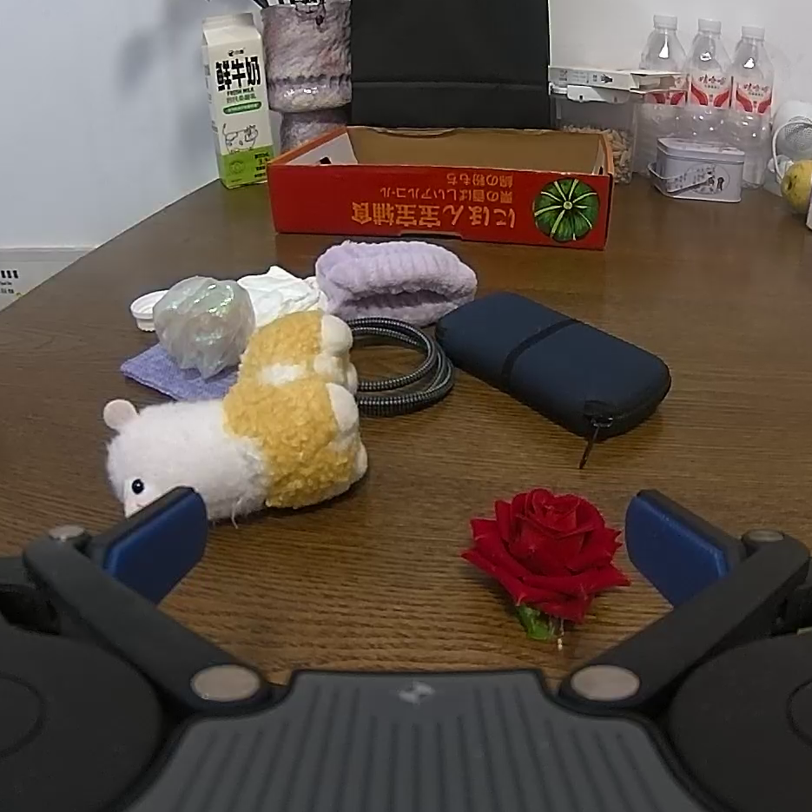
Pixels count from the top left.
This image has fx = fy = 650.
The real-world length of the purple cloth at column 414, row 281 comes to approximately 10.4 centimeters.
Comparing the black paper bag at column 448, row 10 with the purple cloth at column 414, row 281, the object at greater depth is the black paper bag.
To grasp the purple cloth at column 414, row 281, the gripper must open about 5.1 centimeters.
